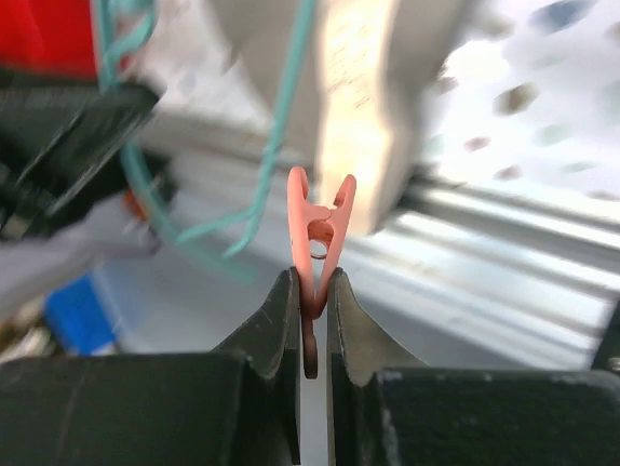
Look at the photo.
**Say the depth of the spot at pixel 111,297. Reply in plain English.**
That's 0.869 meters.

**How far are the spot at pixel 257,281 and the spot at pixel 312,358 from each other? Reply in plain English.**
Just about 0.341 meters.

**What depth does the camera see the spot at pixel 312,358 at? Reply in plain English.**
Looks like 0.120 meters.

